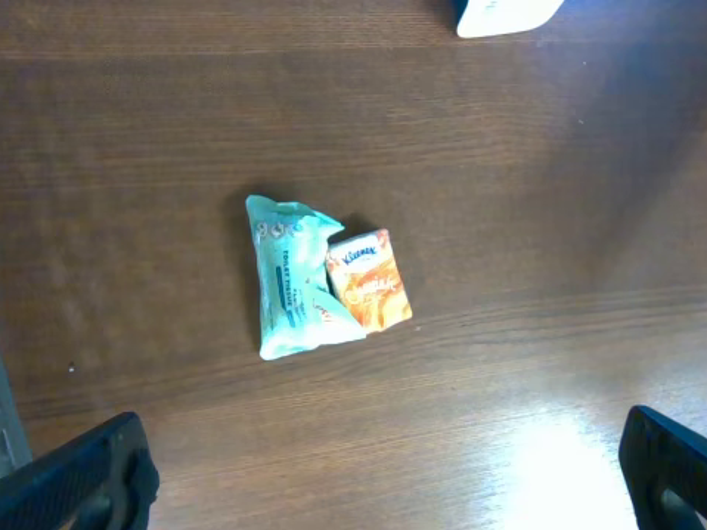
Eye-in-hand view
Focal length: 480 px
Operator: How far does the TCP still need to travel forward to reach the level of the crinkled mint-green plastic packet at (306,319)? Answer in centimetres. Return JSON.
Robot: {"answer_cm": 23.1}
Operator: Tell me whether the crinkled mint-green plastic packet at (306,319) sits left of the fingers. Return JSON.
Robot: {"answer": true}
